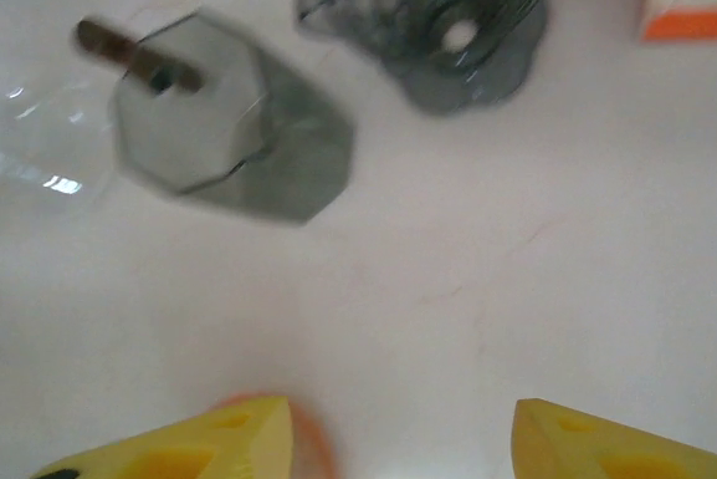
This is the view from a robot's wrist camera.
Query: I'd like the distance from the camera to the grey cup. [centimetres]
Result: 21.0 centimeters.
Query: Measured side to side, is the grey cup larger than 6 centimeters?
Result: Yes.
